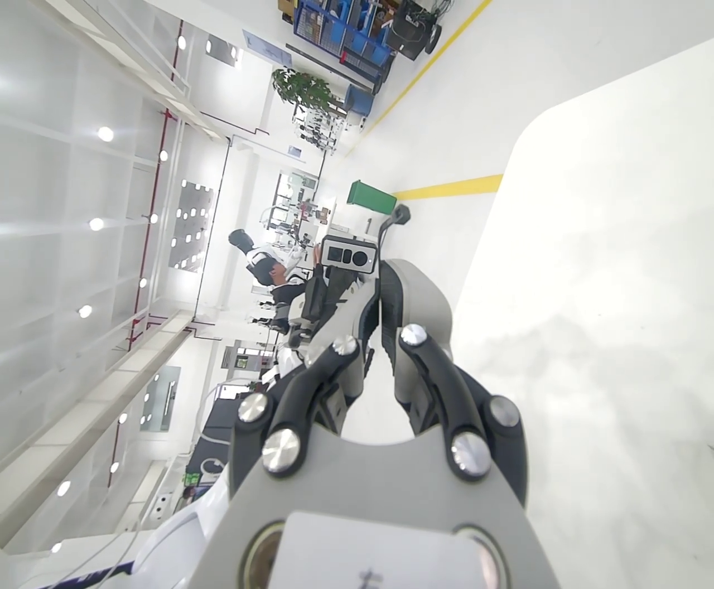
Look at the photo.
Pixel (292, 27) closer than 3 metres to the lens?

nope

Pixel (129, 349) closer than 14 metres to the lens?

yep

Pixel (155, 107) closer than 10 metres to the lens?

yep

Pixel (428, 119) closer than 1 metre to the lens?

nope

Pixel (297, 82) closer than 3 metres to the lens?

nope

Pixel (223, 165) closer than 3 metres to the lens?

nope

